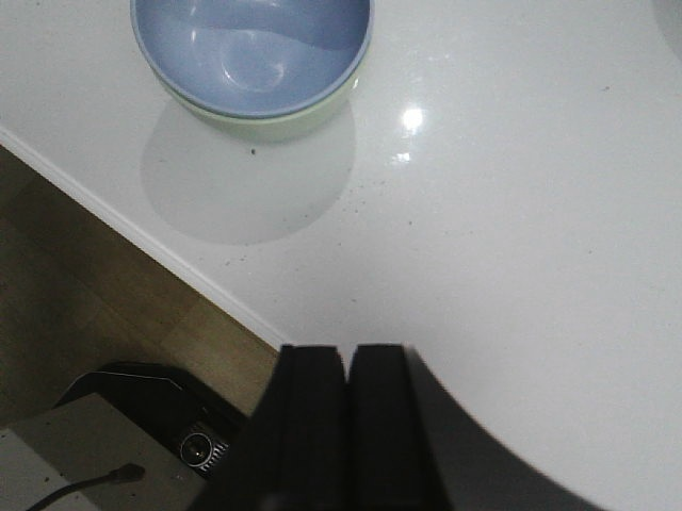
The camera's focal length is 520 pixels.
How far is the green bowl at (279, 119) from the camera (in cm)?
28.8
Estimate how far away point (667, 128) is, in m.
0.350
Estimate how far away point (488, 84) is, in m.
0.365
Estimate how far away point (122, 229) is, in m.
0.333
